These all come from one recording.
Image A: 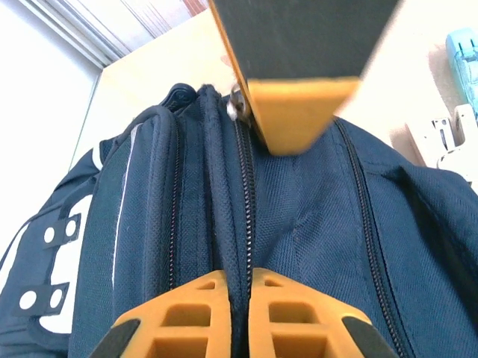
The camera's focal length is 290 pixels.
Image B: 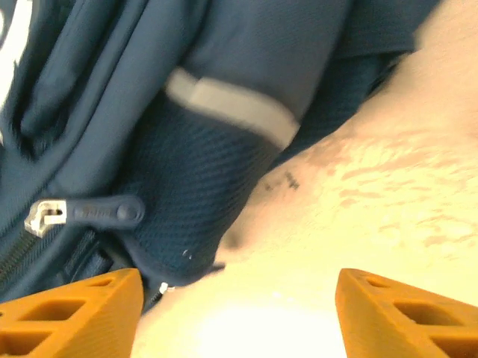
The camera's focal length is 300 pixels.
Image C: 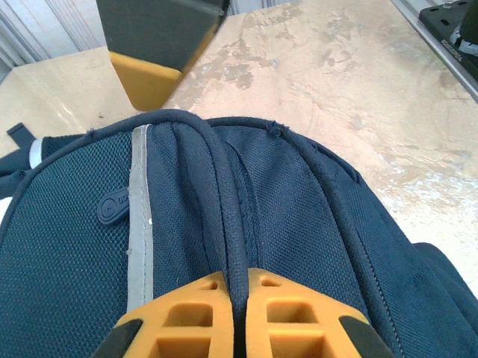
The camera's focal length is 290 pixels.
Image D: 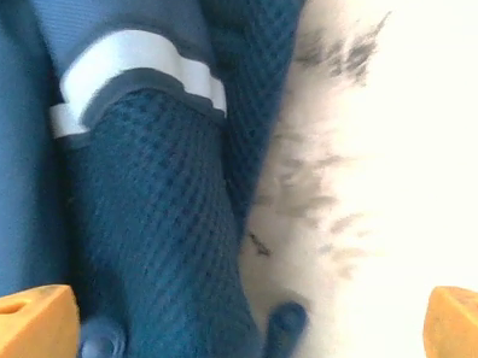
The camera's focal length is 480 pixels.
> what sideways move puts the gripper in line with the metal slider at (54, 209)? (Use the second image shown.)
0.076 meters to the left
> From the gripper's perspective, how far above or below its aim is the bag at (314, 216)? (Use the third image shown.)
0.010 meters up
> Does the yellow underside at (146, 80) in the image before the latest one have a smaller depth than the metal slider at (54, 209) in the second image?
no
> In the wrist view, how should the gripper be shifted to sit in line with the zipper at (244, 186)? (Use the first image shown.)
0.002 meters to the right and 0.025 meters up
